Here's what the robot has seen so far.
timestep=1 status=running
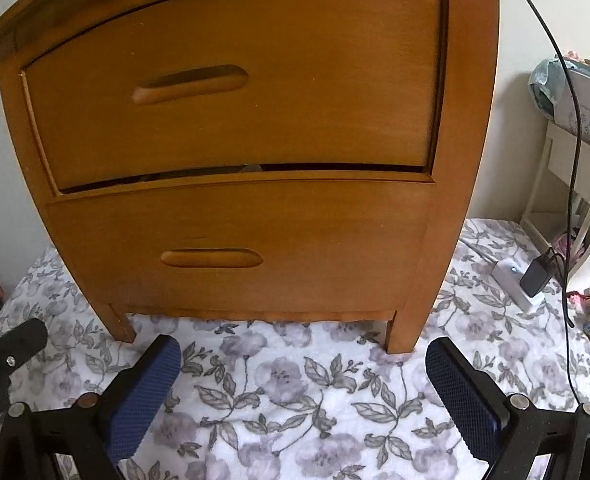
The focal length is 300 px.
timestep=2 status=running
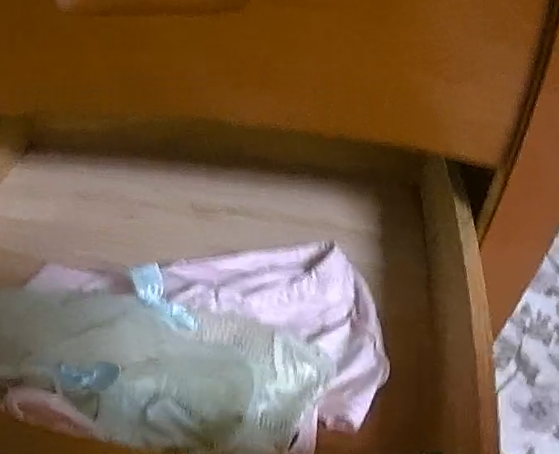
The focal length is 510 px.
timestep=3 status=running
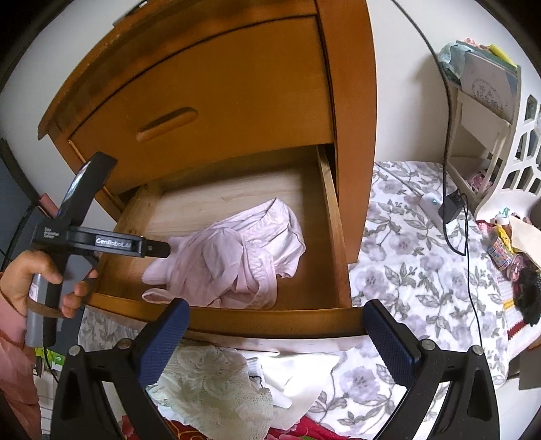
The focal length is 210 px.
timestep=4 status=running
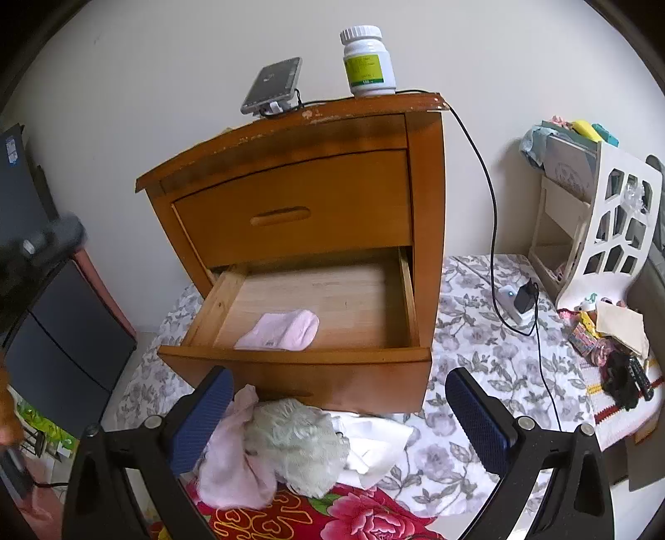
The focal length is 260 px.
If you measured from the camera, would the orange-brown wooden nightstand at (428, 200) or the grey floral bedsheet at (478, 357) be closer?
orange-brown wooden nightstand

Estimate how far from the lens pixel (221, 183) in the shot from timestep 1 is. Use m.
0.22

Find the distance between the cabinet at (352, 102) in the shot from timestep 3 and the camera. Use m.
0.16

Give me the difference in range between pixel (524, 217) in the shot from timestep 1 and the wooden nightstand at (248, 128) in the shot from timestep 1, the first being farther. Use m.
0.40

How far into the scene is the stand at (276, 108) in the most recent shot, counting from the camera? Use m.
0.26

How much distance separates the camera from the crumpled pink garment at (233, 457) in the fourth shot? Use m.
0.24

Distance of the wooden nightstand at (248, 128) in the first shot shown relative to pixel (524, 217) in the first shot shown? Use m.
0.76

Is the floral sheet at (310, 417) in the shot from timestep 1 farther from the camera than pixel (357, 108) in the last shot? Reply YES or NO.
YES.

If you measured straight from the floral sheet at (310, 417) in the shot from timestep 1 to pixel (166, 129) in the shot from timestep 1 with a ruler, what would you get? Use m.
0.35

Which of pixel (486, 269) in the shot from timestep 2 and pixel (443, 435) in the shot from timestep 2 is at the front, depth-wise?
pixel (443, 435) in the shot from timestep 2

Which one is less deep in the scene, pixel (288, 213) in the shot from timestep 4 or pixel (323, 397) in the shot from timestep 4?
pixel (323, 397) in the shot from timestep 4

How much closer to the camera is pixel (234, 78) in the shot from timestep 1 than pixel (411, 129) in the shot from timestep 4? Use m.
0.06

